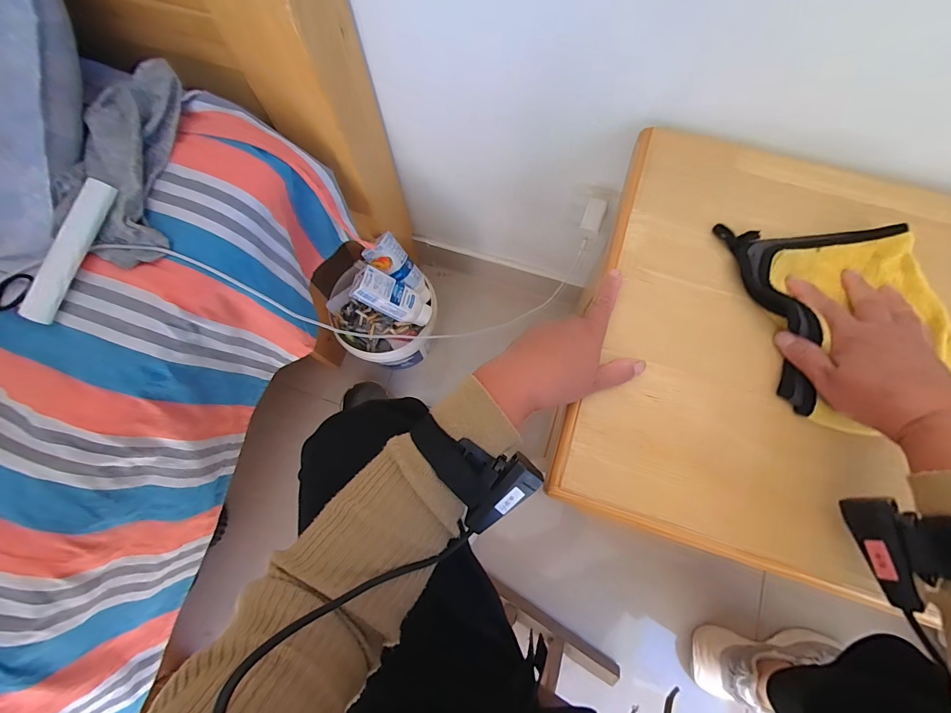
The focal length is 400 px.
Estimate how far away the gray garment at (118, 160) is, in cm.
42.2
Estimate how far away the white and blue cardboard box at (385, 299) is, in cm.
70.6
